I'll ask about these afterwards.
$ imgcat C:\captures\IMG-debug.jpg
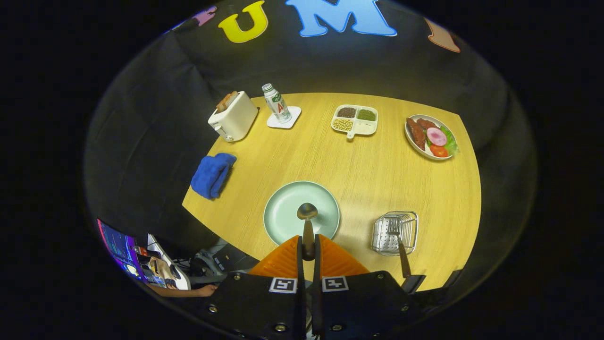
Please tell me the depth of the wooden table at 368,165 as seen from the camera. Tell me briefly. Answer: About 412 mm from the camera.
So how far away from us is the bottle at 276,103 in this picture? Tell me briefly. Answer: Somewhere near 497 mm.
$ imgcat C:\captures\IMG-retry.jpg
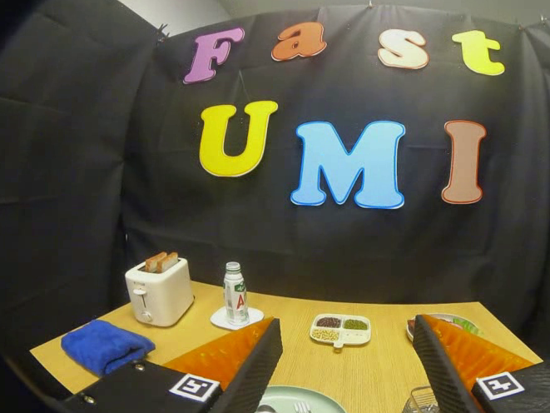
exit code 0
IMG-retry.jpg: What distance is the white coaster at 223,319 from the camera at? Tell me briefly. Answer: Close to 688 mm.
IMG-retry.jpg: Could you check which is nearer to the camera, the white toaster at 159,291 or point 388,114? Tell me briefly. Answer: I'd say the white toaster at 159,291.
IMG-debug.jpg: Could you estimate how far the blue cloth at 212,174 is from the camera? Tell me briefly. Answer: It's roughly 466 mm from the lens.
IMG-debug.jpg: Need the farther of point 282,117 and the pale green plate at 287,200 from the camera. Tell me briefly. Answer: Point 282,117, by depth.
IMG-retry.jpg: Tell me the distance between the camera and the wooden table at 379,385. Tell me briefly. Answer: The depth is 393 mm.
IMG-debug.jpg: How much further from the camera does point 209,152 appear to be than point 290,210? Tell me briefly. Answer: It's 252 mm farther away.
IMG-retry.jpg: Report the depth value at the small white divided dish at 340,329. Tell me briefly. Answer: The depth is 626 mm.
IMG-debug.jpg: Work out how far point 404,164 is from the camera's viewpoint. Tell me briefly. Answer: Looks like 378 mm.
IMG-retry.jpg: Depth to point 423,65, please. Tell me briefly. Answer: It's about 740 mm away.
